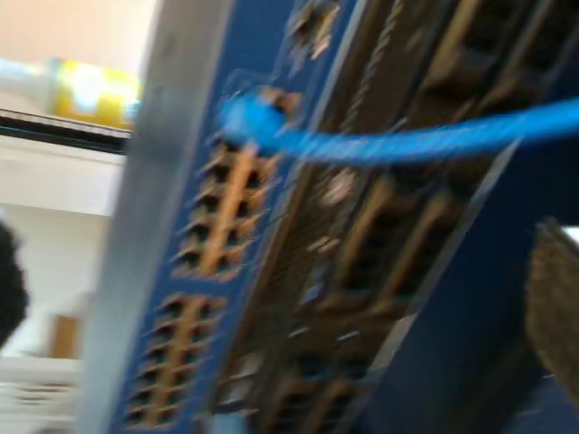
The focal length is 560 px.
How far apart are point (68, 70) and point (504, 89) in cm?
54.5

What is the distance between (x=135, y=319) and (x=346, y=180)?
0.375ft

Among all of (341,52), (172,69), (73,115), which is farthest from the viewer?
(73,115)

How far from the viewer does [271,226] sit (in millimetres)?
240

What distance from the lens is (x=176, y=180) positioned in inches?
9.11

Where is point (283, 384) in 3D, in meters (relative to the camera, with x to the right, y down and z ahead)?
(-0.003, 0.084, 0.281)

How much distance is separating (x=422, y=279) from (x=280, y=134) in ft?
0.348

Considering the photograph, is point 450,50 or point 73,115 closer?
point 450,50

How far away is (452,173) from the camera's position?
239 millimetres

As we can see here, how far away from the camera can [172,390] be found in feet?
0.914

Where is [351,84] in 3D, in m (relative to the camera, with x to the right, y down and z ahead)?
(0.023, -0.050, 0.210)

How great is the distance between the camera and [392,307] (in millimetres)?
275

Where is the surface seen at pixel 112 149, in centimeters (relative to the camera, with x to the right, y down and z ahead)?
(-27.6, -10.6, 88.7)

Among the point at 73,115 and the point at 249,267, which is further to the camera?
the point at 73,115

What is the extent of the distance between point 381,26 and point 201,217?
10.3 centimetres

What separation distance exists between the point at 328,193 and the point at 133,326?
0.361ft

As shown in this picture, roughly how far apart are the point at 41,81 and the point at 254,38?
0.512 m

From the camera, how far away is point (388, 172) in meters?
0.235

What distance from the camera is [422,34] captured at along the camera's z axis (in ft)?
0.671

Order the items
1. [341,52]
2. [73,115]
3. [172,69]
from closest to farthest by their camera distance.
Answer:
[341,52] → [172,69] → [73,115]

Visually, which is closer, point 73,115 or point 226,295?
point 226,295

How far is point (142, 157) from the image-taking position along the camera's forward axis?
1.132ft

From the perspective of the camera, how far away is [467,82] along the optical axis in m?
0.215
